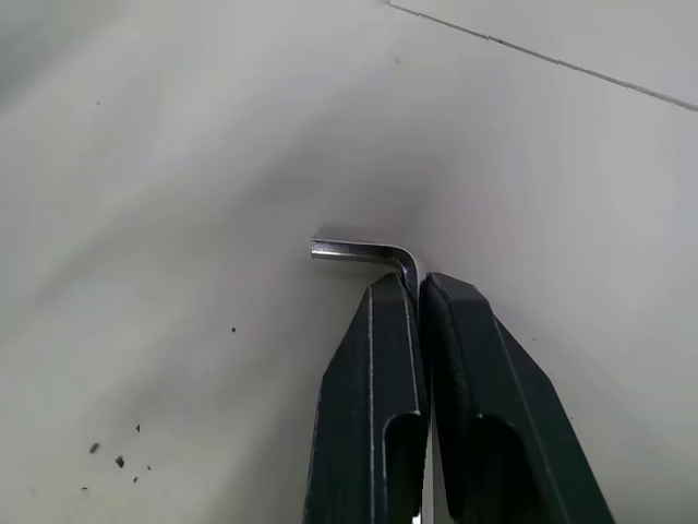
delta depth the loose hex key seen at (364, 253) vs the spot at pixel (469, 373)? Reply in plain English. -> Looks like 0.043 meters.
Would you say the spot at pixel (95, 435) or the spot at pixel (603, 82) is farther from the camera? Reply in plain English. -> My answer is the spot at pixel (603, 82).
I want the one farther from the camera, the spot at pixel (394, 74) or the spot at pixel (582, 297). Reply in plain English. -> Probably the spot at pixel (394, 74).
